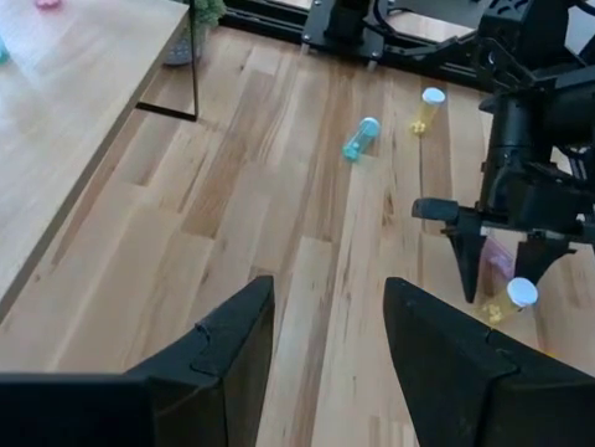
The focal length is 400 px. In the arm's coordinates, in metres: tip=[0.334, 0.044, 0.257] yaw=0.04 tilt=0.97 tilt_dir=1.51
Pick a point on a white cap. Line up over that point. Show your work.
White cap: at (522, 291)
Where the gripper would land: (266, 438)
Offset right in the image ≈ 0.231 m
Offset up in the image ≈ 0.121 m
Image right, in the arm's axes = (cos(yaw), sin(yaw)) = (cos(0.04), sin(0.04)) = (0.999, 0.040)
Image up, in the arm's axes = (-sin(yaw), cos(yaw)) = (-0.040, 0.999)
Move = offset right × image right + offset up × image up = 0.231 × (0.999, 0.040) + 0.121 × (-0.040, 0.999) = (0.226, 0.130) m
New position = tip + move = (0.334, 0.044) + (0.226, 0.130) = (0.560, 0.174) m
Distance to move = √(0.226² + 0.130²) = 0.261 m
Already lined up (within 0.02 m)? 0.261 ≥ 0.02, so no
